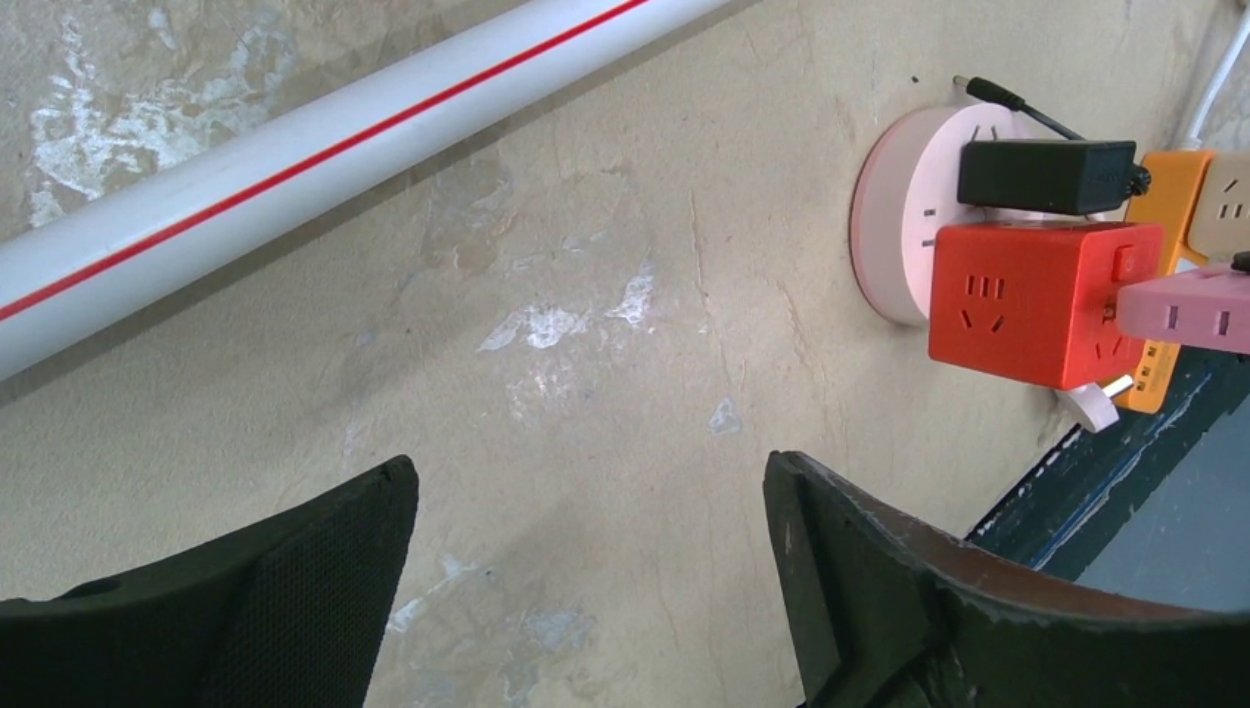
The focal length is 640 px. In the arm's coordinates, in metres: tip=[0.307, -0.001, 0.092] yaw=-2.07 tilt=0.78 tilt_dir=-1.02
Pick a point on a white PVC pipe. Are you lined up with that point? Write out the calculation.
White PVC pipe: pixel (93, 266)
Where the gripper would land, going straight down: (503, 388)
Gap right in the image ≈ -0.101 m
Gap up in the image ≈ 0.044 m
Image right, in the arm's axes = (cos(yaw), sin(yaw)) = (cos(-2.07), sin(-2.07)) = (-0.479, -0.878)
Image up, in the arm's axes = (-sin(yaw), cos(yaw)) = (0.878, -0.479)
Move = gap right × image right + gap up × image up = -0.101 × (-0.479, -0.878) + 0.044 × (0.878, -0.479) = (0.087, 0.068) m
Goal = tip + move = (0.307, -0.001) + (0.087, 0.068) = (0.394, 0.067) m
Length of the move = √(0.087² + 0.068²) = 0.110 m
Lined up (within 0.02 m)? 0.110 ≥ 0.02, so no
